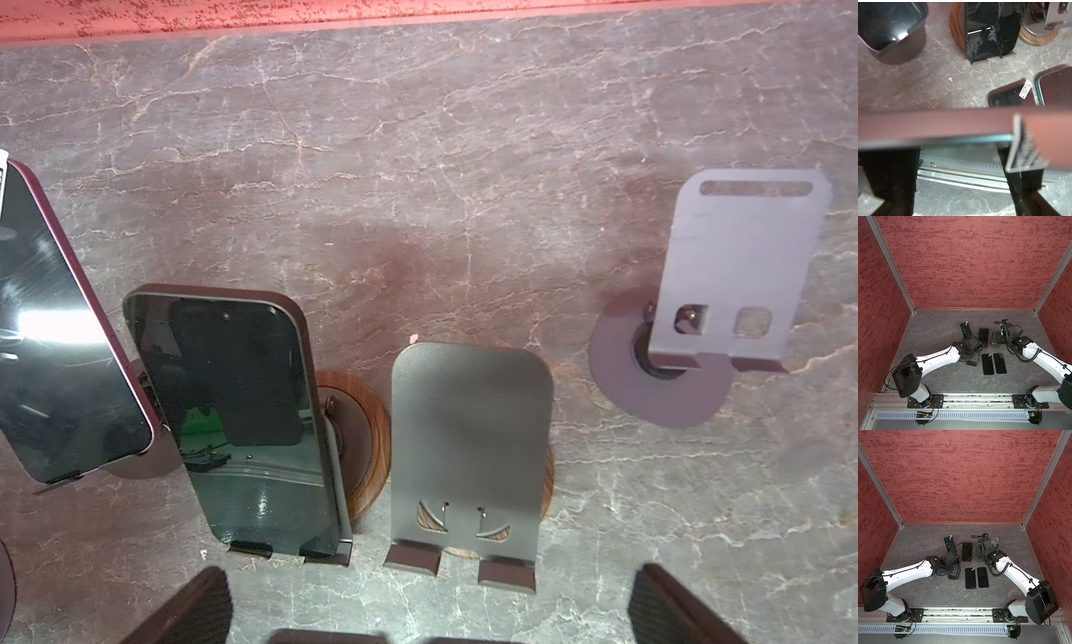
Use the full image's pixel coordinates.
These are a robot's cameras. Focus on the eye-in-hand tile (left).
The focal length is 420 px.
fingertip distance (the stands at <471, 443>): 9.0 cm
